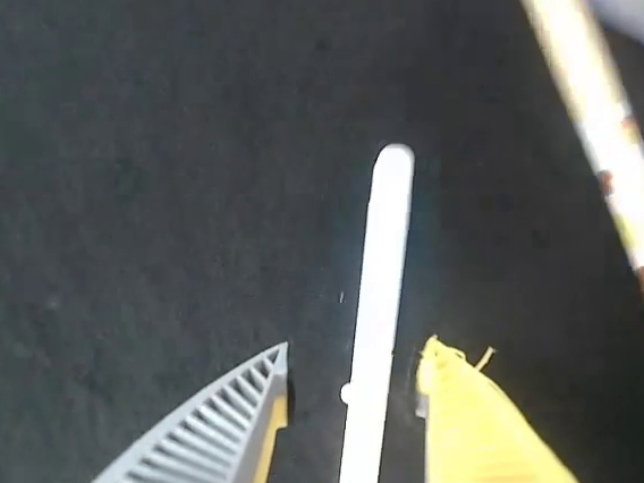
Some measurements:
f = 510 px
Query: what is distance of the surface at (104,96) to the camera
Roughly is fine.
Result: 0.16 metres
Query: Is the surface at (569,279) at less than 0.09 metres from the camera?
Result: no
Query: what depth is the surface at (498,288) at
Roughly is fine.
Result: 0.17 metres
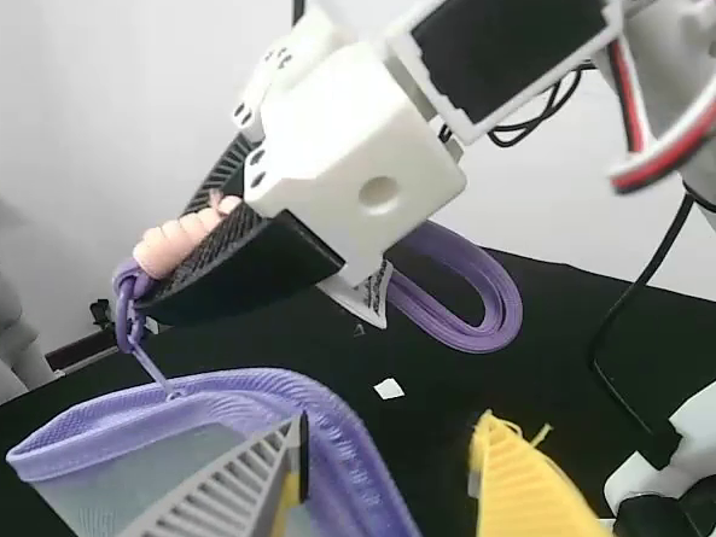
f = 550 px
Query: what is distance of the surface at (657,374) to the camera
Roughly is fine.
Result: 0.51 metres
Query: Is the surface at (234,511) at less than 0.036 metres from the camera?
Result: no
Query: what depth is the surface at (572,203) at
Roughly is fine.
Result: 0.78 metres
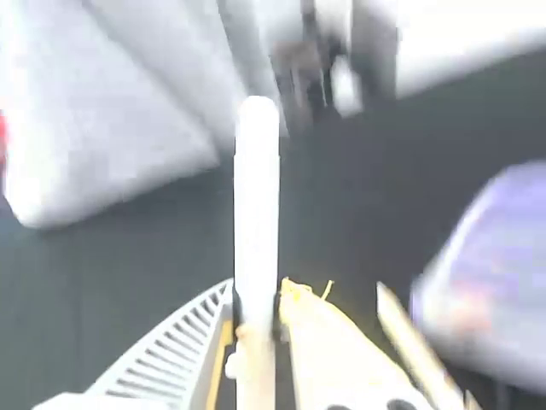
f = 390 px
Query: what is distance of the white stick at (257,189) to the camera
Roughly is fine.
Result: 0.12 metres
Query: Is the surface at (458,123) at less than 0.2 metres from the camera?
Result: no
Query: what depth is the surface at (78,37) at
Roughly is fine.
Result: 0.36 metres
